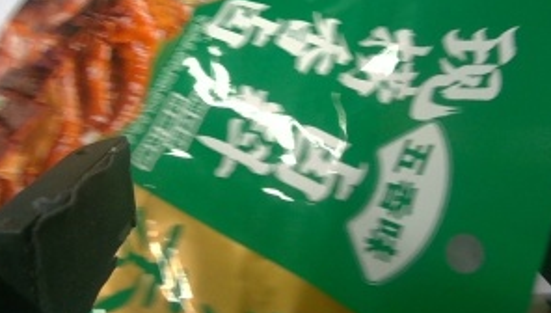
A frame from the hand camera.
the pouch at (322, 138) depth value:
12 cm.
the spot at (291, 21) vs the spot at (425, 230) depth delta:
4 cm.
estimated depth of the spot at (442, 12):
12 cm.
